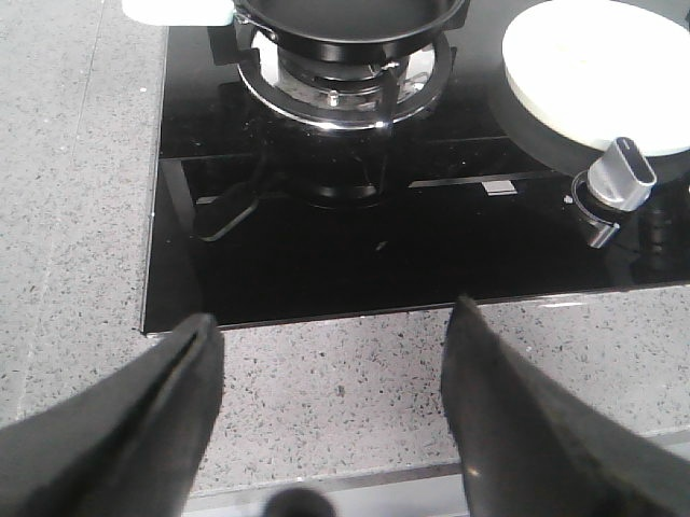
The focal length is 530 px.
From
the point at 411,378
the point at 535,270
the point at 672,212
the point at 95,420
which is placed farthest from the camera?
the point at 672,212

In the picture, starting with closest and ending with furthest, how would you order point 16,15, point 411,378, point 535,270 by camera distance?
1. point 411,378
2. point 535,270
3. point 16,15

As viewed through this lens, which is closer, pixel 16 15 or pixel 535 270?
pixel 535 270

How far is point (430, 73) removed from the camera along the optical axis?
1.429 ft

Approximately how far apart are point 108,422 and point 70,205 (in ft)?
1.074

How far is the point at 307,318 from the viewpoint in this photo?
31.4 centimetres

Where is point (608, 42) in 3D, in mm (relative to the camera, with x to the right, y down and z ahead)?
(231, -169, 469)

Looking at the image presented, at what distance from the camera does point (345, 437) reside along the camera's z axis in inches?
10.90

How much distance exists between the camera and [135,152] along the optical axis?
38.7cm

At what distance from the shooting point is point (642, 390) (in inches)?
11.81

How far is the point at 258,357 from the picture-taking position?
0.300m

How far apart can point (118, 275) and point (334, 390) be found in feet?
0.499

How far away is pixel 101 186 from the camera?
1.204 feet

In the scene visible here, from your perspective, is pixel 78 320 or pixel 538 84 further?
pixel 538 84

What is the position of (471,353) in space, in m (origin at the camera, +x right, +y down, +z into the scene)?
(0.025, 0.024, 0.105)

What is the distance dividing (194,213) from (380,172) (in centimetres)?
13.2

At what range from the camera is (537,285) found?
1.091ft

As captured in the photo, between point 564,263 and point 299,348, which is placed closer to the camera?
point 299,348

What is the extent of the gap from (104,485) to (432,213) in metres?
0.311

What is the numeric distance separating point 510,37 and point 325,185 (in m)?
0.221

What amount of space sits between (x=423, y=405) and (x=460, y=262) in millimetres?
97

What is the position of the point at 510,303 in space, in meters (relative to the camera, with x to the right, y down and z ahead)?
(0.102, 0.042, 0.328)

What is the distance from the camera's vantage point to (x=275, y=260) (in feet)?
1.100
